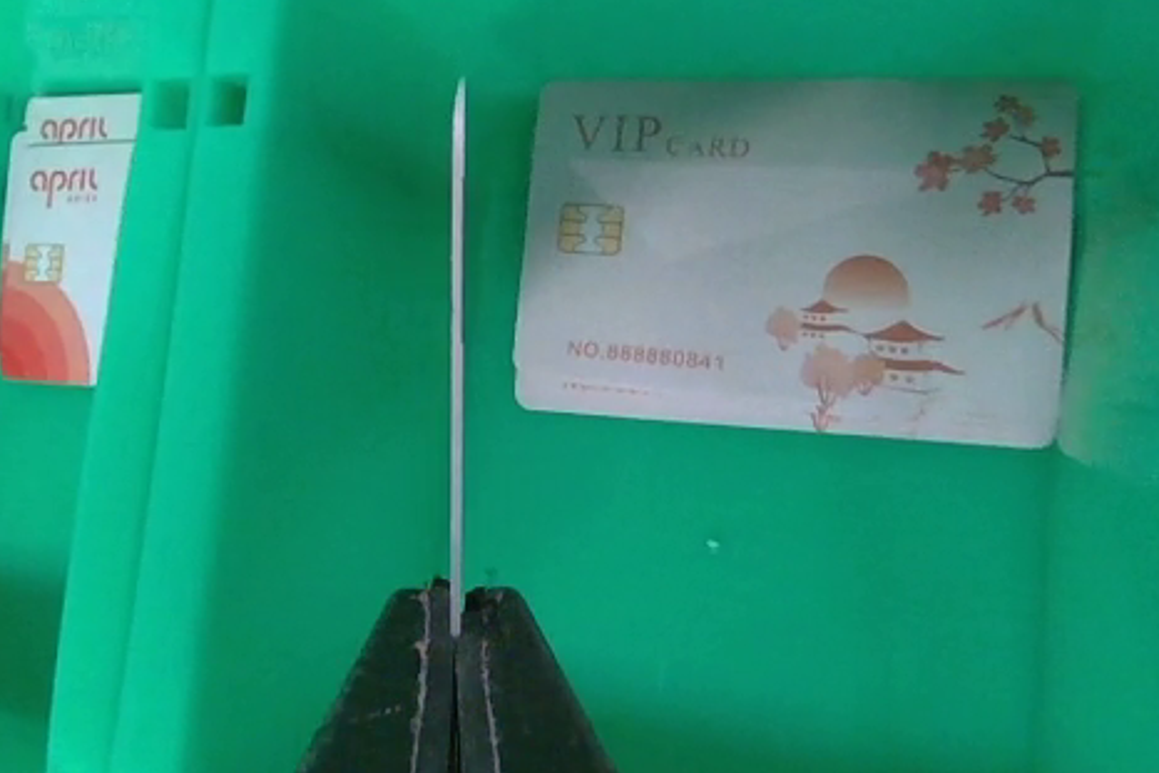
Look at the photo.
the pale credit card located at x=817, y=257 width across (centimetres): 5.6
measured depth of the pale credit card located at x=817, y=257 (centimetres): 15.9
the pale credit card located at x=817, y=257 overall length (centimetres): 8.5
